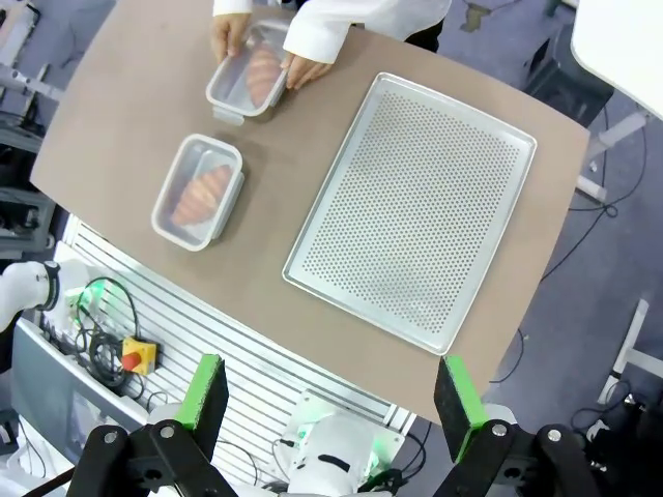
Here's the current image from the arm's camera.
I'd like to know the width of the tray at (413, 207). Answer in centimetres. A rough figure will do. 31
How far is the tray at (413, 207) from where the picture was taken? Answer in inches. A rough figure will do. 24
